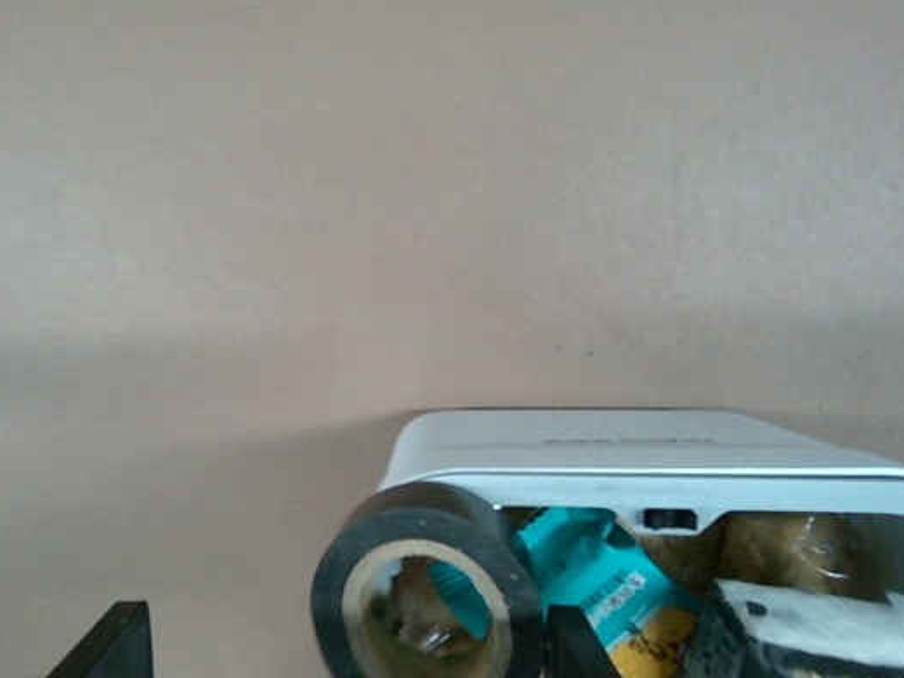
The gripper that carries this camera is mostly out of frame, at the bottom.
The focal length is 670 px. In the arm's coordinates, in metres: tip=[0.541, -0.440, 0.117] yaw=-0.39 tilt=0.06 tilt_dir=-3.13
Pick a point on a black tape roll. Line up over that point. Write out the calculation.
Black tape roll: at (429, 510)
Spot straight below the gripper: (348, 648)
Error right in the image ≈ 0.020 m
Error up in the image ≈ 0.040 m
Image right, in the arm's axes = (cos(yaw), sin(yaw)) = (cos(-0.39), sin(-0.39)) = (0.925, -0.380)
Image up, in the arm's axes = (-sin(yaw), cos(yaw)) = (0.380, 0.925)
Move = error right × image right + error up × image up = 0.020 × (0.925, -0.380) + 0.040 × (0.380, 0.925) = (0.034, 0.029) m
Target = tip + move = (0.541, -0.440) + (0.034, 0.029) = (0.575, -0.411) m
Length of the move = √(0.034² + 0.029²) = 0.045 m
Lined up already (within 0.02 m)? 0.045 ≥ 0.02, so no
